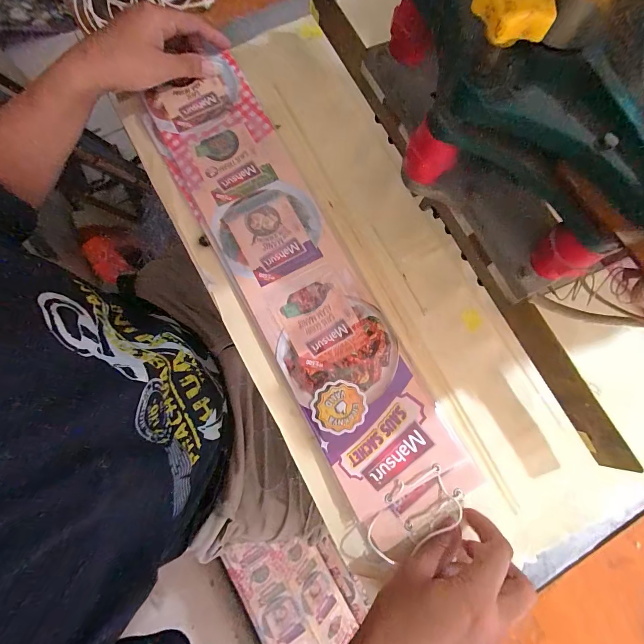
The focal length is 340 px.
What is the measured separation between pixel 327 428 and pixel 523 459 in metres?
0.205

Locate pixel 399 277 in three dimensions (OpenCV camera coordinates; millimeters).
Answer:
(91, -52, 393)

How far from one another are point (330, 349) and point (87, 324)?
227 millimetres

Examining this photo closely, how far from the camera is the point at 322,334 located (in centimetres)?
35.9

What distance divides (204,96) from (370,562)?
0.551 m

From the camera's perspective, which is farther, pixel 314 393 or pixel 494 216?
pixel 314 393

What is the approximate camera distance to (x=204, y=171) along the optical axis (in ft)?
1.305

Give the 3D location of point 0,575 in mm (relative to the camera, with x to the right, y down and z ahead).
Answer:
(-194, 153, 203)

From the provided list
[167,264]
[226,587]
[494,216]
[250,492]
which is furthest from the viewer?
[226,587]

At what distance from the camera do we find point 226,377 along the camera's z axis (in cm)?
49.9

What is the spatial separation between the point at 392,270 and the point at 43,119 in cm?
43.5

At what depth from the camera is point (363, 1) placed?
510mm

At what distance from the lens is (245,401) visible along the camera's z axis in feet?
1.645

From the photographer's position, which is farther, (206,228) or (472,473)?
(206,228)

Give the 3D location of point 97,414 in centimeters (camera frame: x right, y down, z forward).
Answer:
(-18.3, 7.6, 27.5)

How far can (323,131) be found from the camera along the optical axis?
0.423m

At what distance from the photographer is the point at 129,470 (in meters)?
0.284

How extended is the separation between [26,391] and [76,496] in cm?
8.6

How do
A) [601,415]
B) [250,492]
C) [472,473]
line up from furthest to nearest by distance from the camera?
[250,492], [472,473], [601,415]

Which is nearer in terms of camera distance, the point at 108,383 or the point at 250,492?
the point at 108,383

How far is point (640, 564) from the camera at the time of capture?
33.7 cm

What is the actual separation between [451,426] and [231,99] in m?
0.462

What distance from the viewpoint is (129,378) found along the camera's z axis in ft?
0.980
